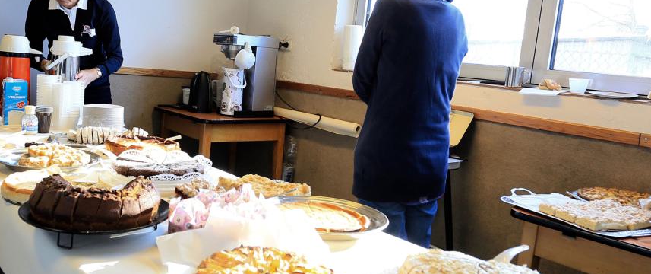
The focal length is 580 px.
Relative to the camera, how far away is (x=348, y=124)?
3282 millimetres

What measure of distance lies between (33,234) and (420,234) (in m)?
1.58

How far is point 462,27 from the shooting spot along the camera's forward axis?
231 centimetres

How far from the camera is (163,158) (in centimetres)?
172

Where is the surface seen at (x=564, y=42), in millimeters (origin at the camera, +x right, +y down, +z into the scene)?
(1037, -413, 2685)

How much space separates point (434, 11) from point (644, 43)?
90cm

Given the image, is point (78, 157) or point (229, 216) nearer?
point (229, 216)

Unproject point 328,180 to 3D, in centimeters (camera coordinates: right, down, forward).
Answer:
(1, 27, 358)

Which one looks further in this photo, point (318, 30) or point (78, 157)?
point (318, 30)

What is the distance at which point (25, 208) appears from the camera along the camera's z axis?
1093 millimetres

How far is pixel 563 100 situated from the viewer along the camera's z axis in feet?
8.07

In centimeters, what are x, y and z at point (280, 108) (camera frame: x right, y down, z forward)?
(-30, -18, 380)

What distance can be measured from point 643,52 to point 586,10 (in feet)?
0.99

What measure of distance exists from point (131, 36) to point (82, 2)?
0.78 meters

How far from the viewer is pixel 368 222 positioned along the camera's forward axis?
1292 millimetres

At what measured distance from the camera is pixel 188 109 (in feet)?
12.3

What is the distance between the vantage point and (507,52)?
2.92 m

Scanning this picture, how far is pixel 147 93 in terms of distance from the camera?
3.81m

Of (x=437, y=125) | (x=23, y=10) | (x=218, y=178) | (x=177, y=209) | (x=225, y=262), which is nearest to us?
(x=225, y=262)

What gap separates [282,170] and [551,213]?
82.3 inches

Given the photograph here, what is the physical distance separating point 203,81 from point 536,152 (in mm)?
2040

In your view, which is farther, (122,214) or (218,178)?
(218,178)

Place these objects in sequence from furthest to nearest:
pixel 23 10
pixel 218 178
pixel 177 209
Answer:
pixel 23 10, pixel 218 178, pixel 177 209
